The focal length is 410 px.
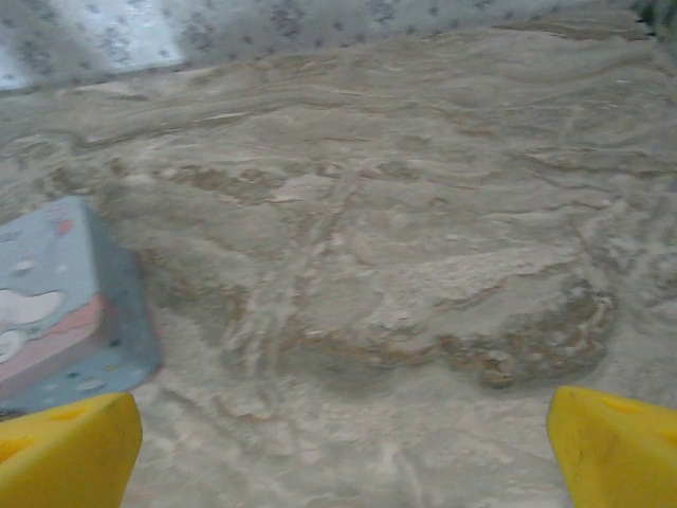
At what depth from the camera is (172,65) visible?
1.690 feet

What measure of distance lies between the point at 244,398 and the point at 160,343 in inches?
3.25

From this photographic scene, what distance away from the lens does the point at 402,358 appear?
0.27 m

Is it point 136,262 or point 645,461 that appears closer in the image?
point 645,461

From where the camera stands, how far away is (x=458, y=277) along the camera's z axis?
0.29 meters

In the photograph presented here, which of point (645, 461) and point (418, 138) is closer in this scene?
point (645, 461)

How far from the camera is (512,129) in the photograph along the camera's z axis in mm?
369

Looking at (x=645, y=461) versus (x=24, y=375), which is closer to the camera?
(x=645, y=461)

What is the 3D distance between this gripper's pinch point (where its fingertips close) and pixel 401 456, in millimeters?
163

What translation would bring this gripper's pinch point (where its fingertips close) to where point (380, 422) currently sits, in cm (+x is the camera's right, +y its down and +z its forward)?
(2.2, 6.5, 15.1)

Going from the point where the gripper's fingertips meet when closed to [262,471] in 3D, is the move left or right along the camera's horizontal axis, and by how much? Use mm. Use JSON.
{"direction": "left", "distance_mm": 46}

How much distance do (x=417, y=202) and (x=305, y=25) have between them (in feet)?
0.92

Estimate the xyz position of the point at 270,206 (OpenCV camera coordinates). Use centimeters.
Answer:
(-6.2, -4.1, 36.2)

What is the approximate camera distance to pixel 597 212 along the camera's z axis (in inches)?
11.94

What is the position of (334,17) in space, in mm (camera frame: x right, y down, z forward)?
(-7, -269, 467)

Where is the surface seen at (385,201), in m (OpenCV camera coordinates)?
(0.037, -0.043, 0.344)

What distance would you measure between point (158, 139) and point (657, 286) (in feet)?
1.53

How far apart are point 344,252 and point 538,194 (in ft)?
0.52

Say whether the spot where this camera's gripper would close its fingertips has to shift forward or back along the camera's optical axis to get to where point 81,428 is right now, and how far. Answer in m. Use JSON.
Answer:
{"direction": "back", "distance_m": 0.018}

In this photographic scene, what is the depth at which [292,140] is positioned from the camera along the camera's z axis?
41.1 centimetres

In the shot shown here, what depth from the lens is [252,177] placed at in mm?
389

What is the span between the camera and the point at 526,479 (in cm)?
21.5

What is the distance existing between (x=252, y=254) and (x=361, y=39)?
12.26 inches

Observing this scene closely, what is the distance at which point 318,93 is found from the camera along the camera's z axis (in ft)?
1.48

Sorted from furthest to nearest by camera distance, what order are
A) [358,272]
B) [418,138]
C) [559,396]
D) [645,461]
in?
[418,138] → [358,272] → [559,396] → [645,461]

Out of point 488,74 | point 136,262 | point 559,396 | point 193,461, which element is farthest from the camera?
point 488,74

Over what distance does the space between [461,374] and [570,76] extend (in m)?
0.32
